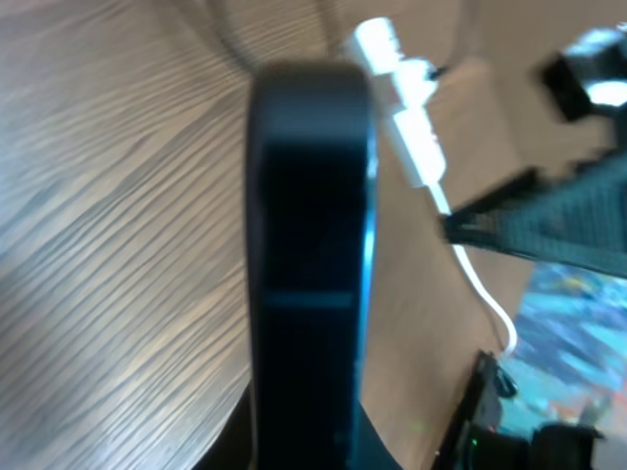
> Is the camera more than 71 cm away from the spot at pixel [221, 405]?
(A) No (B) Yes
(A)
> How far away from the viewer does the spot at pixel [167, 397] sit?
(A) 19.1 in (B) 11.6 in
(B)
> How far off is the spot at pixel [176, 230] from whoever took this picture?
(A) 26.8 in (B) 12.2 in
(B)
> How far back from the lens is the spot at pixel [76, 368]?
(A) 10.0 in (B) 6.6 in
(A)
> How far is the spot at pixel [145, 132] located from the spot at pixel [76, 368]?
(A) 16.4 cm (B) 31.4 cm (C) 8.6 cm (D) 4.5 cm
(A)
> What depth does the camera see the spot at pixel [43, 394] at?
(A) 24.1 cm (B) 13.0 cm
(A)
